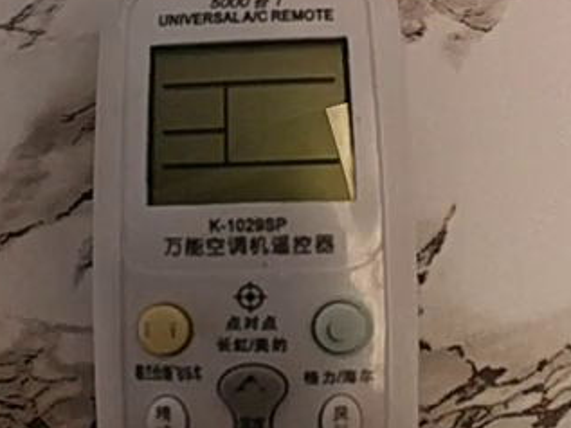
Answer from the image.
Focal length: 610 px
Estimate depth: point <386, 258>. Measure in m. 0.083 m
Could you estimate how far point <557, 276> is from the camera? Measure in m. 0.118 m
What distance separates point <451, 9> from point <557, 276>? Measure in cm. 6.0 cm
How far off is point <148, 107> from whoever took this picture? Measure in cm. 8.6 cm
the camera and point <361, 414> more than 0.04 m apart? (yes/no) yes
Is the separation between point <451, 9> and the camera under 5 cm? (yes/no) no
